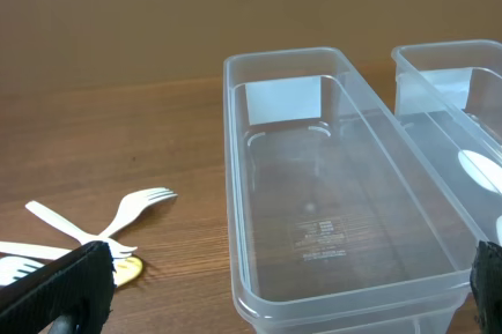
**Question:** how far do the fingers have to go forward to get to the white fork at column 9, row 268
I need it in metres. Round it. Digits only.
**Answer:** 0.14

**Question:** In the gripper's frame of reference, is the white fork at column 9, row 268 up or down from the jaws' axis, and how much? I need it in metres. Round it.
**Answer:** 0.15 down

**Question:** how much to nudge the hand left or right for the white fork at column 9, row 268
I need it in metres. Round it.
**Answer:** 0.22 left

